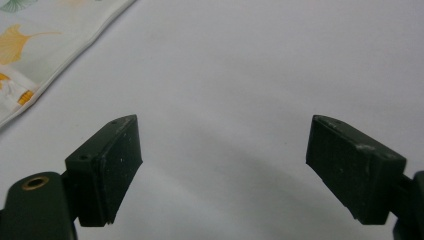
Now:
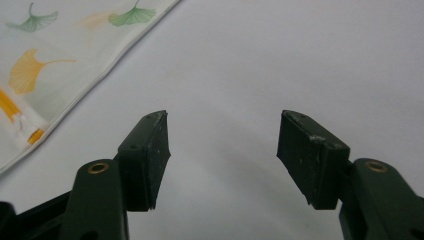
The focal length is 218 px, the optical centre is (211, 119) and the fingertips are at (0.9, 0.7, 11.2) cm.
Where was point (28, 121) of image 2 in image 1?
[16, 84]
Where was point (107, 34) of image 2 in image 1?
[90, 8]
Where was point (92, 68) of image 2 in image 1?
[77, 37]
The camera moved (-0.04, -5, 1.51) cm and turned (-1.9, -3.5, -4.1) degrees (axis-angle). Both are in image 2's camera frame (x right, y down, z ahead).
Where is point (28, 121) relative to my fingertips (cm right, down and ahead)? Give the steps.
Match in image 1: (16, 84)
Lens distortion: small
Without the rotation = (16, 84) rotated by (1.9, 3.5, 4.1) degrees = (41, 66)
Disparity in y = 66 - 121 = -55 px
Pixels from centre = 66 - 119 = -53 px
Depth = (focal length × move down - pixels from centre × move ahead) / disparity = (218 × (-5) - (-53) × 1.51) / (-55) = (-1090 - (-80.03)) / (-55) = -1009.97 / (-55) = 18.4 cm
Right of the camera ≈ -15.6 cm
Down from the camera ≈ 0.1 cm
From the fingertips = (right, down, depth) - fingertips = (-15.6, 0.1, 18.4) - (0.9, 0.7, 11.2) = (-16.5, -0.6, 7.2) cm
Between the fingers? no
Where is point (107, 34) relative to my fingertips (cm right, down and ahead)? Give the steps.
Match in image 1: (90, 8)
Lens distortion: small
Without the rotation = (90, 8) rotated by (1.9, 3.5, 4.1) degrees = (113, -6)
Disparity in y = -6 - 34 = -40 px
Pixels from centre = -6 - 119 = -125 px
Depth = (focal length × move down - pixels from centre × move ahead) / disparity = (218 × (-5) - (-125) × 1.51) / (-40) = (-1090 - (-188.75)) / (-40) = -901.25 / (-40) = 22.5 cm
Right of the camera = (x - centre x) × depth / focal length = (107 - 211) × 22.5 / 218 = -10.7 cm
Down from the camera = (y - centre y) × depth / focal length = (34 - 119) × 22.5 / 218 = -8.8 cm
From the fingertips = (right, down, depth) - fingertips = (-10.7, -8.8, 22.5) - (0.9, 0.7, 11.2) = (-11.6, -9.5, 11.3) cm
Between the fingers? no
